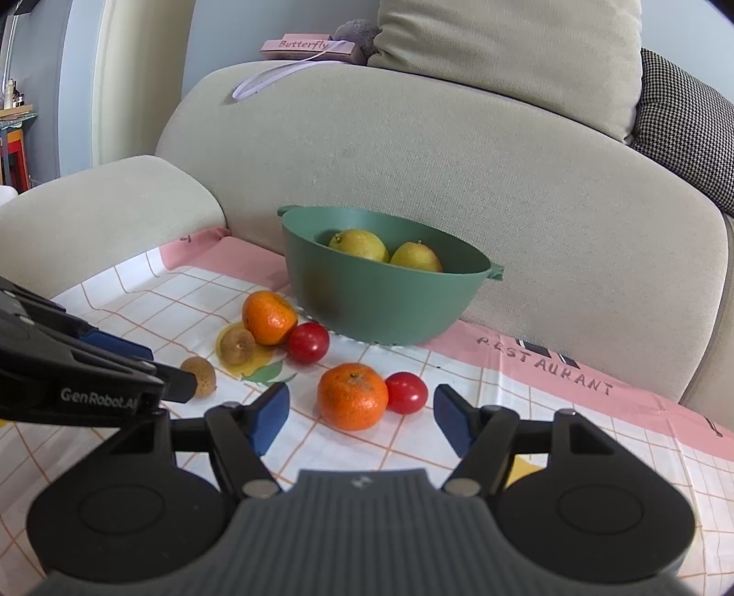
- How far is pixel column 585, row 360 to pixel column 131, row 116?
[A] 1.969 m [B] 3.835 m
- [A]
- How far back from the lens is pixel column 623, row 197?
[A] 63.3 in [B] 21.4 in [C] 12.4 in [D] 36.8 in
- [C]
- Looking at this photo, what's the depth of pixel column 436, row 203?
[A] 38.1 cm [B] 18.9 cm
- [A]
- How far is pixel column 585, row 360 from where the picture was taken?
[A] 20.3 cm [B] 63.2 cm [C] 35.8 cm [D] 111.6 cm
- [C]
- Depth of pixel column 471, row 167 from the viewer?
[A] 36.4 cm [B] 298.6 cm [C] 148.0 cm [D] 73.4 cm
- [A]
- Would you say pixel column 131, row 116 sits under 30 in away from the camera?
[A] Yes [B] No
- [B]
